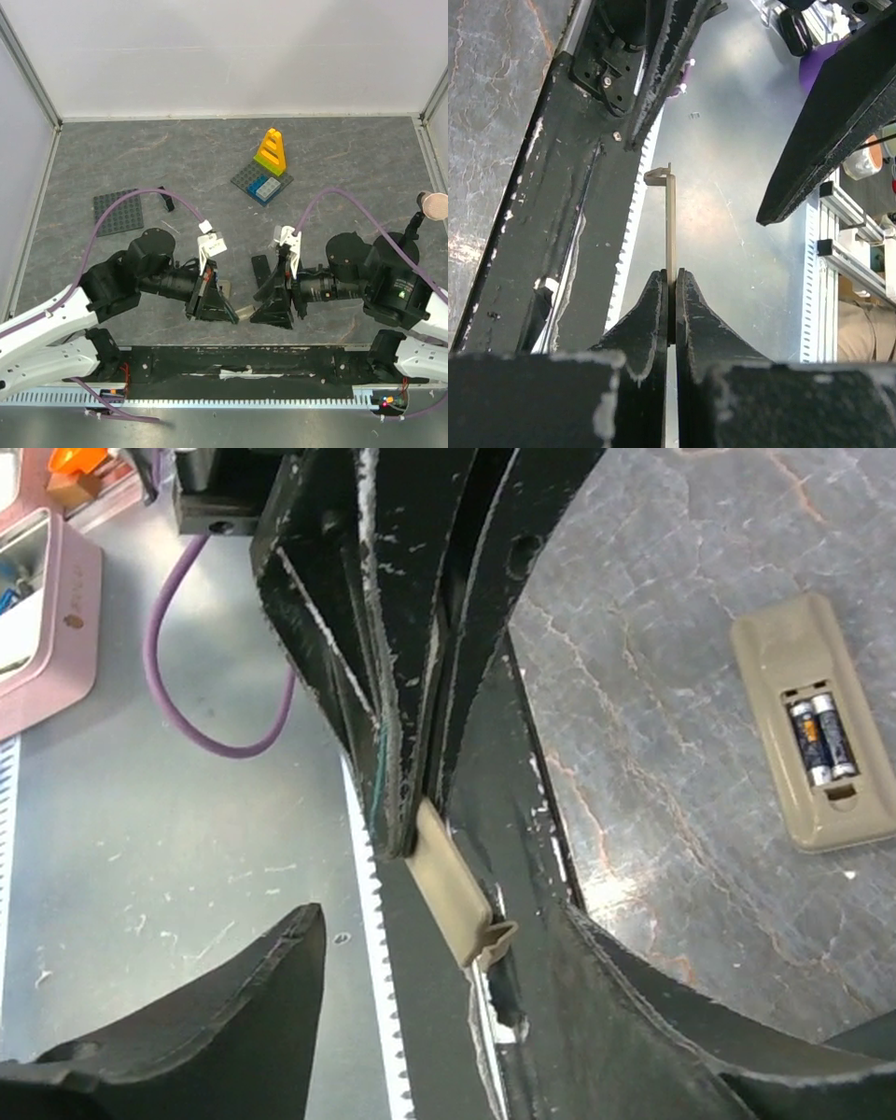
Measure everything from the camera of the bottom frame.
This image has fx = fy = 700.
Operator: Lateral offset, tool tip to the remote at column 842, row 810 in mm?
Robot: 183 mm to the right.
Operator: What's the straight-line gap from fingertip to the cover at column 451, row 885 in mm?
Robot: Around 15 mm.
Operator: After going 200 mm forward, am I still short of the remote at column 842, row 810?
Robot: Nope.
